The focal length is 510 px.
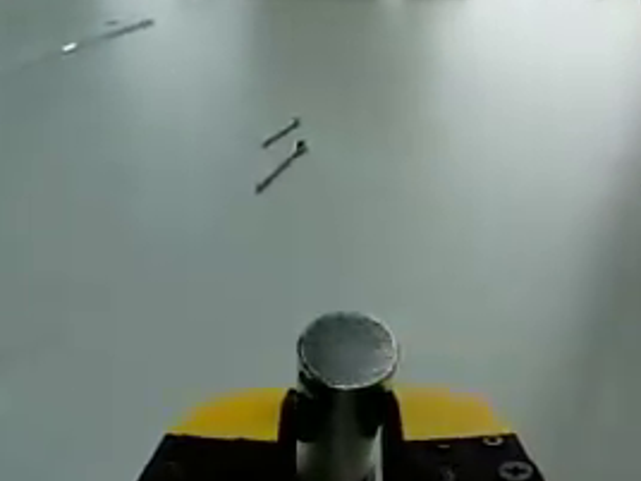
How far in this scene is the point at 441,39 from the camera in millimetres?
495

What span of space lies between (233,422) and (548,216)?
0.212m

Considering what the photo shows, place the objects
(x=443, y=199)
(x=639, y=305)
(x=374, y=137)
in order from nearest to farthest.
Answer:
(x=639, y=305)
(x=443, y=199)
(x=374, y=137)

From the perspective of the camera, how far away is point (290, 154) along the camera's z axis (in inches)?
11.14

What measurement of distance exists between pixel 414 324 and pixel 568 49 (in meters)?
0.503

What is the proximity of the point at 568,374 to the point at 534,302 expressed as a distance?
0.128ft

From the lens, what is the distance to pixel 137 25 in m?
0.476

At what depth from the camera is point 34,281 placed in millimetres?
188

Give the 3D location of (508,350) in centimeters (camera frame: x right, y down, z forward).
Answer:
(7.0, 4.3, 18.0)

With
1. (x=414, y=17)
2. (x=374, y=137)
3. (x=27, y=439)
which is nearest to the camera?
(x=27, y=439)

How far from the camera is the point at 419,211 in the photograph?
0.247 meters

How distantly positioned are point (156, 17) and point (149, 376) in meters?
0.461

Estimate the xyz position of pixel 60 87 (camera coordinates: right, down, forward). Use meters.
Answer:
(-0.200, -0.111, 0.340)

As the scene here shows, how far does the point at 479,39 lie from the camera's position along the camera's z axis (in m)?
0.513

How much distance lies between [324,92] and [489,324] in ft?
0.746

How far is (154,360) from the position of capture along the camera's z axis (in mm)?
167

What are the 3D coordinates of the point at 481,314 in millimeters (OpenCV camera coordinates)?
(64, 31, 194)

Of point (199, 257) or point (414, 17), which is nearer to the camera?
point (199, 257)

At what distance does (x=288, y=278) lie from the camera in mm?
204

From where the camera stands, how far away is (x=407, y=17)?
0.555 m

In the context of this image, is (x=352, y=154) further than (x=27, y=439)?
Yes

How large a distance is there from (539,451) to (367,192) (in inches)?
6.06
